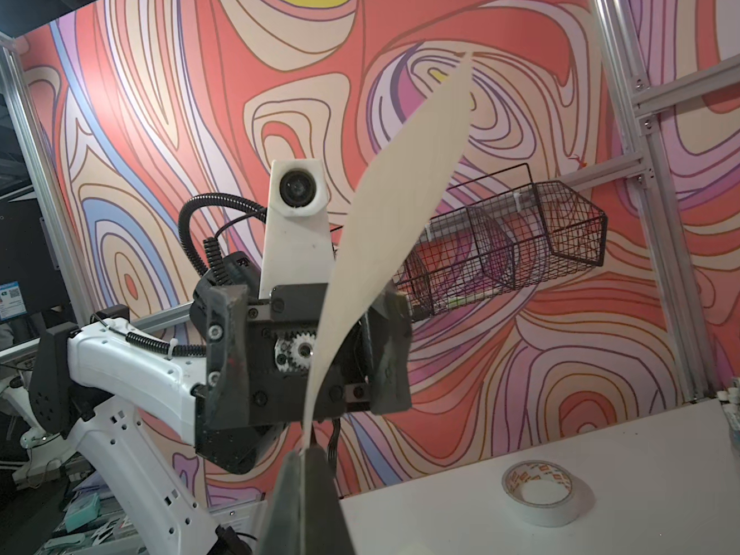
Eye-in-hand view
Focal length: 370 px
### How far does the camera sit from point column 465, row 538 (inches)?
Point column 465, row 538 sits about 21.6 inches away.

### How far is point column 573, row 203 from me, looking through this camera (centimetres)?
Maybe 68.5 centimetres.

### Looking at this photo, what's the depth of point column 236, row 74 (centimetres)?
63.6 centimetres or so.

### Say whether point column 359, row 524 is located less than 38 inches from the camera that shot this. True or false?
True.

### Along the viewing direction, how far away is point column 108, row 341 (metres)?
Point column 108, row 341 sits about 0.346 metres away.

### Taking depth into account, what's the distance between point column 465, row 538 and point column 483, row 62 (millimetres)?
It comes to 690 millimetres.

